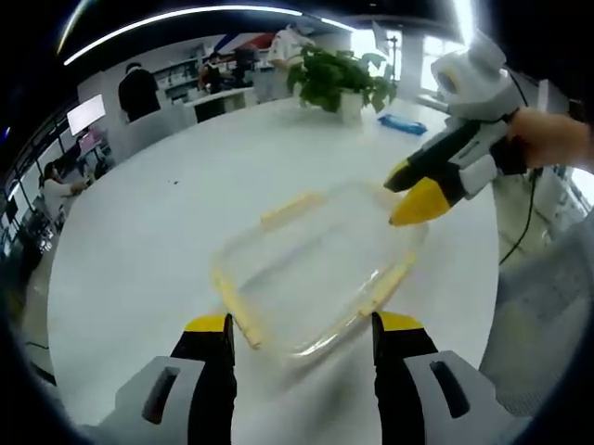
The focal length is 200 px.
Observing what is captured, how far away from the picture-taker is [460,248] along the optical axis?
0.211 meters

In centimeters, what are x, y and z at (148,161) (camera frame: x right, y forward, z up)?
(-55.6, 52.1, 22.4)

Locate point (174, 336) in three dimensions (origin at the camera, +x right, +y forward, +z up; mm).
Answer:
(-133, 148, -117)

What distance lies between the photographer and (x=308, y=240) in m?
0.232

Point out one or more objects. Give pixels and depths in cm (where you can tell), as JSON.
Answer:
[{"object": "big white table", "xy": [148, 241], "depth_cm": 24.5}, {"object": "potted plant", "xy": [339, 79], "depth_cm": 46.9}, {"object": "clear plastic food container", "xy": [316, 268]}]

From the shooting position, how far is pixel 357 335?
0.154 meters

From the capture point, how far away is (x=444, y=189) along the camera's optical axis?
0.383 feet

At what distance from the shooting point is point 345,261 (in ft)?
0.689

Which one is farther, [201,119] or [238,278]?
[201,119]

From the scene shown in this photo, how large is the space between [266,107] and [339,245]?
0.991 m

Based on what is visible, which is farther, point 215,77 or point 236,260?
point 215,77

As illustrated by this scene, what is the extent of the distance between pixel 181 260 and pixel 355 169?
336 millimetres

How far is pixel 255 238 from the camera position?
0.793 ft

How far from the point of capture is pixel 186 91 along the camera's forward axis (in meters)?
2.521

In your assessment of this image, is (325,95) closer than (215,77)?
Yes

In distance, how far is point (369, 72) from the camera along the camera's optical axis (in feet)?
1.575

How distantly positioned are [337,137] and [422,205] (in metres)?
0.429

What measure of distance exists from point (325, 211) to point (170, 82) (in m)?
4.171
